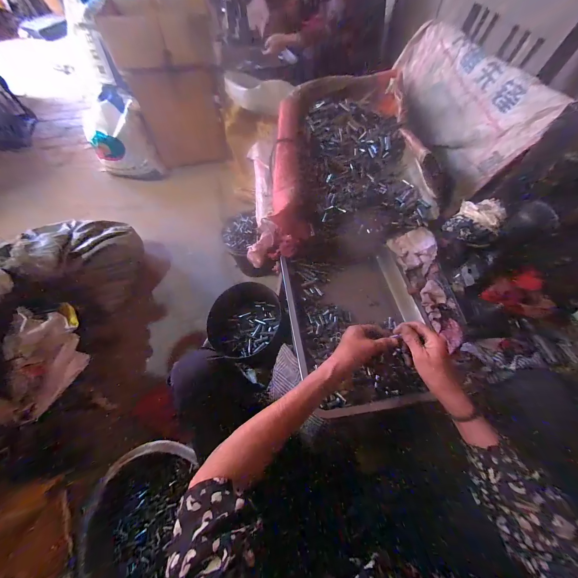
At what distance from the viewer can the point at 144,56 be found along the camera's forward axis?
3.625 feet

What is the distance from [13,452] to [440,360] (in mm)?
983

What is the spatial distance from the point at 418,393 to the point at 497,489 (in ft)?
0.48

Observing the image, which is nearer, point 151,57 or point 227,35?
point 151,57

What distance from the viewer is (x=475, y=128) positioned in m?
0.52

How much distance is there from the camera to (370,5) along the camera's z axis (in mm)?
1139

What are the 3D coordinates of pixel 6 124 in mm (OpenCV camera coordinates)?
(-1970, -1144, 1713)

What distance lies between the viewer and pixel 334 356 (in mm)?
372

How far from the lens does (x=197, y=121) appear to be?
4.549 feet

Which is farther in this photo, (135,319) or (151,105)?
(151,105)

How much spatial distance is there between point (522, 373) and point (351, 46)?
158.2 centimetres

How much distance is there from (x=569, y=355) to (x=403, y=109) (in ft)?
2.11

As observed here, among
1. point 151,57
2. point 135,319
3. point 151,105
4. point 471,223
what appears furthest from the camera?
point 151,105

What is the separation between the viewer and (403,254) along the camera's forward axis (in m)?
0.59

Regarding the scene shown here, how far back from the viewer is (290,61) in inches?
51.53

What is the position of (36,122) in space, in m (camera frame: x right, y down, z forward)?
(-1.939, -1.277, 1.890)

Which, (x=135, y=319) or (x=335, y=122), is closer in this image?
(x=335, y=122)

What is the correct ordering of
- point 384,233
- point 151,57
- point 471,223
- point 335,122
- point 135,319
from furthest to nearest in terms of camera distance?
1. point 151,57
2. point 135,319
3. point 335,122
4. point 384,233
5. point 471,223

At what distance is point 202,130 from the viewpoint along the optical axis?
4.675 feet

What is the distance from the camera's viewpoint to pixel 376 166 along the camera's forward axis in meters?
0.71

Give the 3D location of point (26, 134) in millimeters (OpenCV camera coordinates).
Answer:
(-1956, -1157, 1835)

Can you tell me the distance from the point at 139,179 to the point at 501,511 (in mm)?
1944

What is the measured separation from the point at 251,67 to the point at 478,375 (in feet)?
5.67
